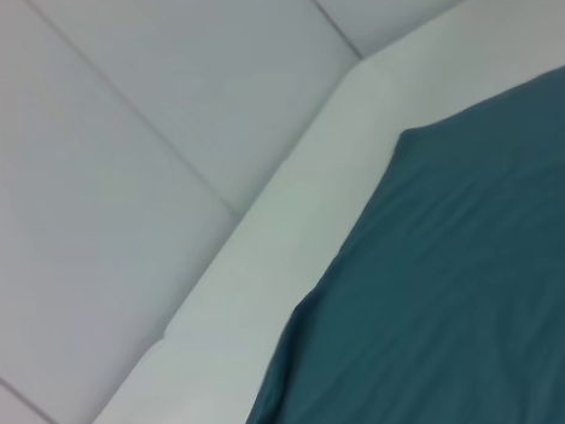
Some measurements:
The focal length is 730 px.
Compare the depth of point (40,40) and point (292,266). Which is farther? Point (40,40).
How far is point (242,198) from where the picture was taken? ~1.04 m.
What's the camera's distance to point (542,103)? ~0.63 m.
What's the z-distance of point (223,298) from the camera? ~0.84 m.
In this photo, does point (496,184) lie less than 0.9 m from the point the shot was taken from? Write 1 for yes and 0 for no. 1
